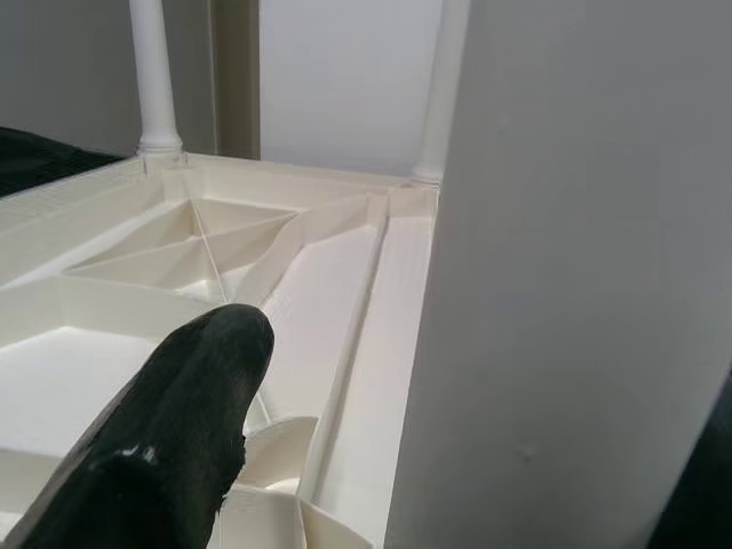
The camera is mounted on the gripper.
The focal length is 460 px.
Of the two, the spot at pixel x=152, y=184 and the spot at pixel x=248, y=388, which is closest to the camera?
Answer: the spot at pixel x=248, y=388
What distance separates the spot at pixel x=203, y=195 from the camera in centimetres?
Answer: about 49.5 centimeters
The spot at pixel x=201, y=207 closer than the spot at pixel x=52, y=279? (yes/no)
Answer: no
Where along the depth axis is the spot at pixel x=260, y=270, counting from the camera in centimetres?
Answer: about 32.0 centimeters
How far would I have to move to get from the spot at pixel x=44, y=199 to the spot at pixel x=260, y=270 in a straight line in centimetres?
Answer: about 18.5 centimeters
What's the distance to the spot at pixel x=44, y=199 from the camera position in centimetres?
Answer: about 35.4 centimeters
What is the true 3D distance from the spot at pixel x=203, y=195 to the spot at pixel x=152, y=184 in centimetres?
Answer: about 5.0 centimeters
